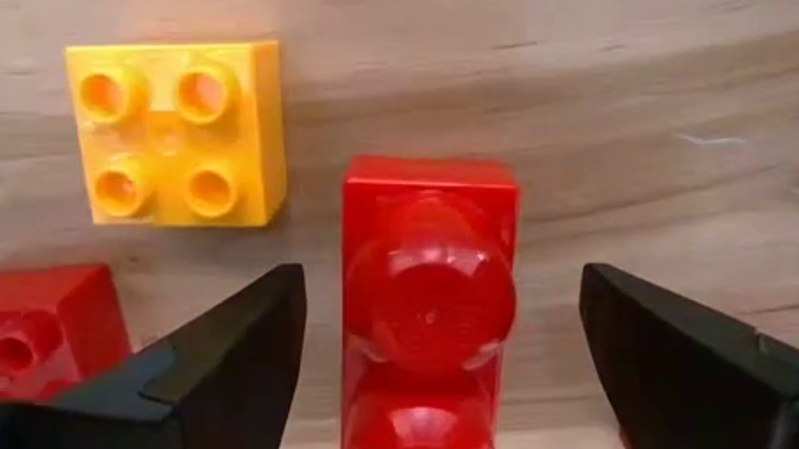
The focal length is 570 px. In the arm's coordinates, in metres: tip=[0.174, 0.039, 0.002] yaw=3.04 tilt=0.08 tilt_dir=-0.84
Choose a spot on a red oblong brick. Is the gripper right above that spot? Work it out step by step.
Red oblong brick: pixel (427, 318)
Where the gripper would land: (452, 286)
Error right in the picture ≈ -0.005 m
Error up in the picture ≈ 0.008 m (measured in the arm's xy plane; from this camera angle, the point appears below the landing spot)
Picture right, in the arm's axes = (cos(yaw), sin(yaw)) = (cos(3.04), sin(3.04)) = (-0.995, 0.101)
Picture up, in the arm's axes = (-sin(yaw), cos(yaw)) = (-0.101, -0.995)
Move = error right × picture right + error up × picture up = -0.005 × (-0.995, 0.101) + 0.008 × (-0.101, -0.995) = (0.004, -0.008) m
Goal = tip + move = (0.174, 0.039) + (0.004, -0.008) = (0.178, 0.031) m
Length of the move = √(0.004² + (-0.008)²) = 0.009 m
Lined up (within 0.02 m)? 0.009 < 0.02, so yes
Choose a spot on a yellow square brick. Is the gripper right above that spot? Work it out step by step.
Yellow square brick: pixel (176, 132)
Where the gripper would land: (452, 286)
Error right in the picture ≈ -0.047 m
Error up in the picture ≈ 0.031 m
Picture right, in the arm's axes = (cos(yaw), sin(yaw)) = (cos(3.04), sin(3.04)) = (-0.995, 0.101)
Picture up, in the arm's axes = (-sin(yaw), cos(yaw)) = (-0.101, -0.995)
Move = error right × picture right + error up × picture up = -0.047 × (-0.995, 0.101) + 0.031 × (-0.101, -0.995) = (0.044, -0.036) m
Goal = tip + move = (0.174, 0.039) + (0.044, -0.036) = (0.218, 0.003) m
Length of the move = √(0.044² + (-0.036)²) = 0.057 m
Lined up (within 0.02 m)? 0.057 ≥ 0.02, so no
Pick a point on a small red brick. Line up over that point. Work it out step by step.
Small red brick: pixel (9, 332)
Where the gripper would land: (452, 286)
Error right in the picture ≈ -0.084 m
Error up in the picture ≈ -0.008 m
Picture right, in the arm's axes = (cos(yaw), sin(yaw)) = (cos(3.04), sin(3.04)) = (-0.995, 0.101)
Picture up, in the arm's axes = (-sin(yaw), cos(yaw)) = (-0.101, -0.995)
Move = error right × picture right + error up × picture up = -0.084 × (-0.995, 0.101) + (-0.008) × (-0.101, -0.995) = (0.084, -0.001) m
Goal = tip + move = (0.174, 0.039) + (0.084, -0.001) = (0.258, 0.038) m
Length of the move = √(0.084² + (-0.001)²) = 0.084 m
Lined up before the move (within 0.02 m)? 0.084 ≥ 0.02, so no
